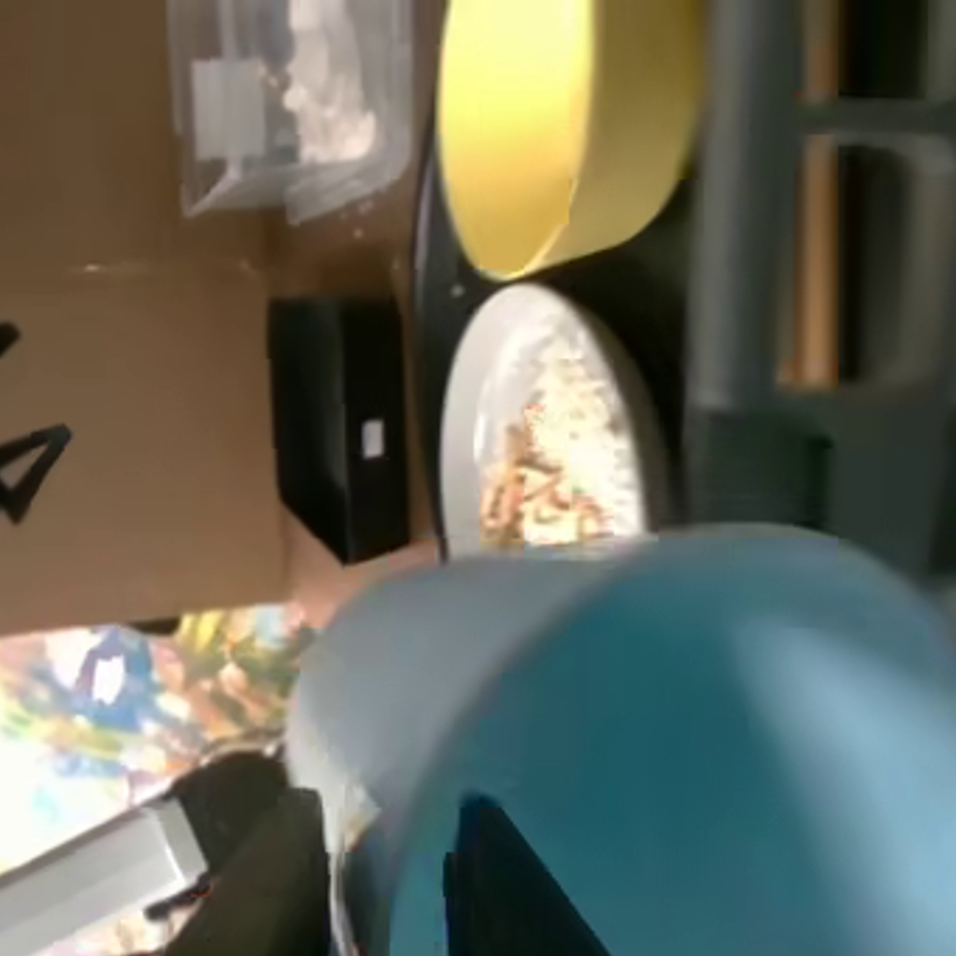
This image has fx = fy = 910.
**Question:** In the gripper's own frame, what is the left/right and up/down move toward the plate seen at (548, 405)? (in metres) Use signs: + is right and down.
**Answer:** 0.07, 0.05

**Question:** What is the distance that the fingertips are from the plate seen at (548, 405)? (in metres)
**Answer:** 0.31

